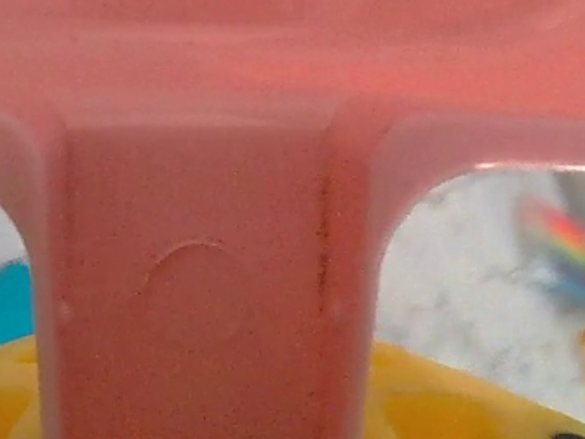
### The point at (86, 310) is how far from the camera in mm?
54

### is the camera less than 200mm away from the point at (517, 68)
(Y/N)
Y.

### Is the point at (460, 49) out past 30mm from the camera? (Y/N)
Y.

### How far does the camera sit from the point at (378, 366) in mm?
81

